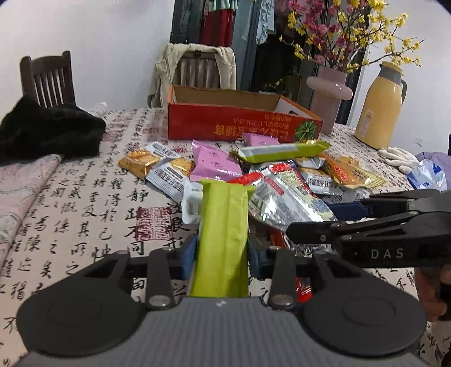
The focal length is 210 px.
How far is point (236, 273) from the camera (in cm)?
12.5
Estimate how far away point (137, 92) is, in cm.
157.9
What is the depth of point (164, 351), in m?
0.038
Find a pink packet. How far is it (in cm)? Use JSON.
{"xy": [215, 163], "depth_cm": 26.2}
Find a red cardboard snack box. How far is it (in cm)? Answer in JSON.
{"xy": [199, 113], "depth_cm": 35.8}
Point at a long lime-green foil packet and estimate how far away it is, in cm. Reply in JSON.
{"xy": [221, 264], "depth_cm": 12.8}
